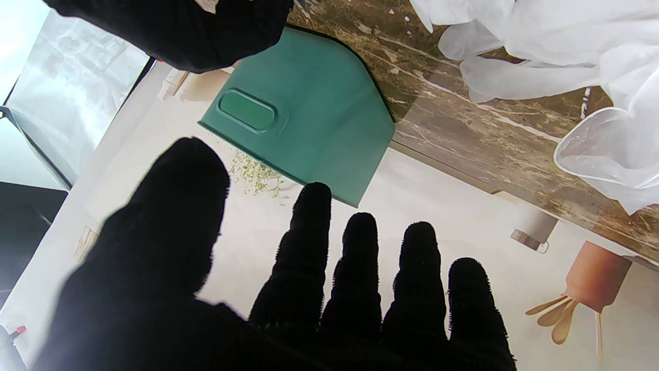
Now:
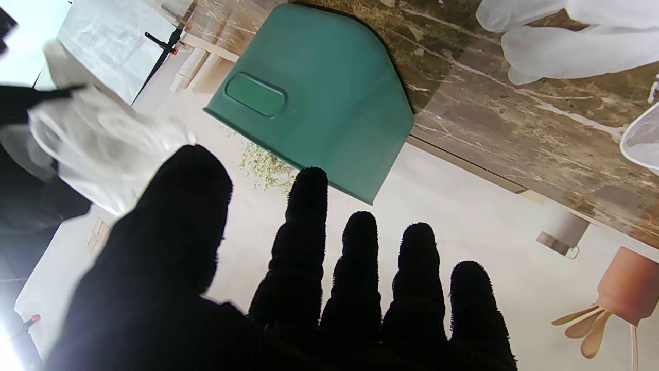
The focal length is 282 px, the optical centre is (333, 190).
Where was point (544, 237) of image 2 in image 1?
[518, 234]
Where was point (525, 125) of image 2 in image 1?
[490, 135]
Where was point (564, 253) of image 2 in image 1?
[535, 248]
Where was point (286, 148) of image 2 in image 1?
[277, 159]
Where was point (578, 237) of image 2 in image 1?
[548, 233]
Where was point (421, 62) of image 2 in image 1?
[397, 79]
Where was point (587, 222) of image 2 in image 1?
[555, 219]
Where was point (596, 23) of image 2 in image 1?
[529, 59]
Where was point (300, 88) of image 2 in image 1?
[288, 104]
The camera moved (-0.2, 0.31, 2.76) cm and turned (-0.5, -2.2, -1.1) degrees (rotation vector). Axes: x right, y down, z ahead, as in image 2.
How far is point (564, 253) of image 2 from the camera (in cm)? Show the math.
In image 1: (535, 248)
Lens distortion: small
Without the rotation = (535, 248) rotated by (0.5, 2.2, 1.1) degrees = (550, 251)
Shift in x = 550 − 564 = -14 px
Pixels from centre = 550 − 333 = 217 px
Depth = (focal length × move right − pixels from centre × move ahead) / shift = (282 × (-0.2) − 217 × 2.76) / (-14) = (-56.4 − 598.92) / (-14) = -655.32 / (-14) = 46.8 cm
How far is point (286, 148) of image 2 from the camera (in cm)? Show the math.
In image 1: (277, 159)
Lens distortion: small
Without the rotation = (277, 159) rotated by (0.5, 2.2, 1.1) degrees = (289, 156)
Shift in y = 156 − 148 = 8 px, too small to triangulate
Estimated depth ≈ 24.4 cm
